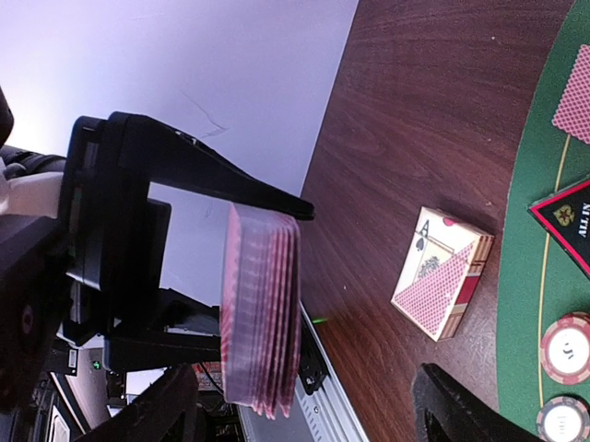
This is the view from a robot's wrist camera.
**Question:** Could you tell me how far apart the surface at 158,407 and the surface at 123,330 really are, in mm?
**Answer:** 63 millimetres

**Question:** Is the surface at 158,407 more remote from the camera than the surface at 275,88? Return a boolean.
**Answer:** False

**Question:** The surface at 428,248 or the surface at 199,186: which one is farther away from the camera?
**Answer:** The surface at 428,248

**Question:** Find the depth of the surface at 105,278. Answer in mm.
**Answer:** 105 millimetres

